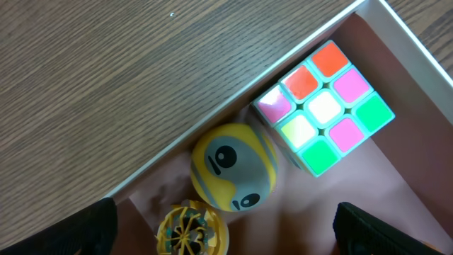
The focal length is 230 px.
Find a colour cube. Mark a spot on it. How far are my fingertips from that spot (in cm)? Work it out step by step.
Where the fingertips would meet: at (225, 209), depth: about 9.5 cm
Colour cube: at (323, 108), depth: about 12.7 cm
Ahead = object depth - fingertip depth = 12.7 - 9.5 = 3.2 cm
Right of the fingertips: about 5.4 cm
Down from the fingertips: about -4.5 cm
Distance = sqrt(ahead^2 + right^2 + down^2) = sqrt(3.2^2 + 5.4^2 + (-4.5)^2) = 7.7 cm
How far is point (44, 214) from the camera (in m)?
0.201
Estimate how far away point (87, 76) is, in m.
0.197
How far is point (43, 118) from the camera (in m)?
0.201
